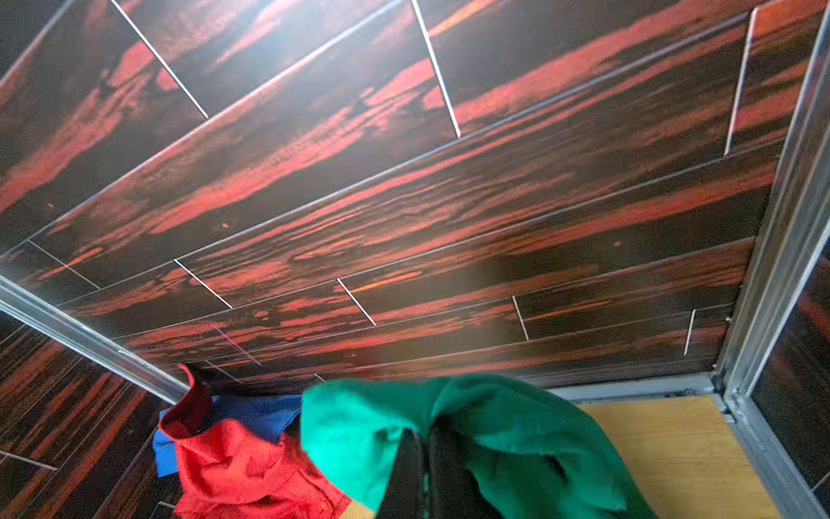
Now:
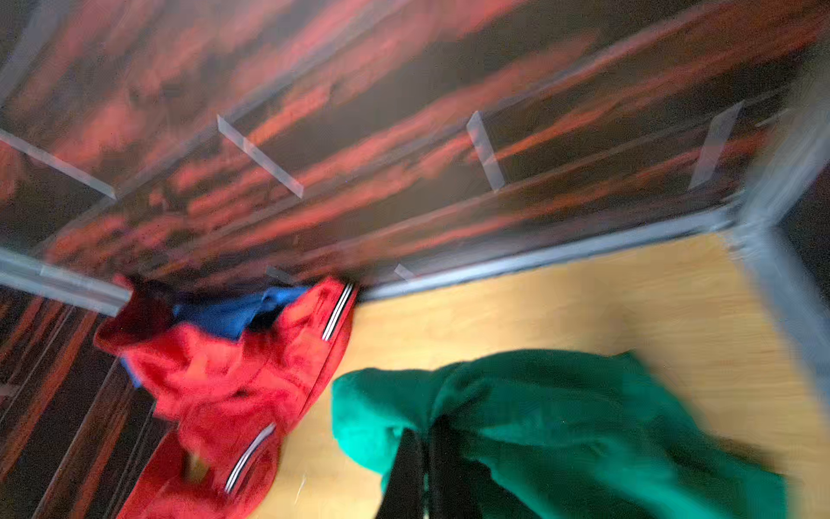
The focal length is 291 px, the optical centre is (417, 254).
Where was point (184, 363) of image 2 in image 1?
[224, 460]
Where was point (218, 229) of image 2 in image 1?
[294, 341]
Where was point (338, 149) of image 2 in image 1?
[415, 302]
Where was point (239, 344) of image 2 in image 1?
[280, 446]
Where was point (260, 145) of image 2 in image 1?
[359, 295]
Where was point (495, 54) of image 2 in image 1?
[535, 267]
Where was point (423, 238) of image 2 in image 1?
[462, 367]
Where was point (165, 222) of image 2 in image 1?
[256, 331]
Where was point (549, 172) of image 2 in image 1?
[569, 334]
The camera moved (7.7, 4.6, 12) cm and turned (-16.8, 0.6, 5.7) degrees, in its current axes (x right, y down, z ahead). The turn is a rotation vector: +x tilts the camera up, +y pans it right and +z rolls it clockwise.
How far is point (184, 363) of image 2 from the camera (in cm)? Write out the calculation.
In image 1: (224, 460)
Lens distortion: small, but non-square pixels can throw off triangulation
Depth ≈ 51.7 cm
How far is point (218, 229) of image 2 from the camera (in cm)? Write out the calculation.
In image 1: (294, 341)
Lens distortion: small
Without the rotation = (294, 341) rotated by (16.8, -0.6, -5.7) degrees = (301, 265)
Parallax in x = 301 - 218 = 83 px
Pixels from centre = 301 - 417 = -116 px
Depth = (focal length × move right - pixels from centre × move ahead) / parallax = (291 × 7.7 - (-116) × 12) / 83 = (2240.7 - (-1392)) / 83 = 3632.7 / 83 = 43.8 cm
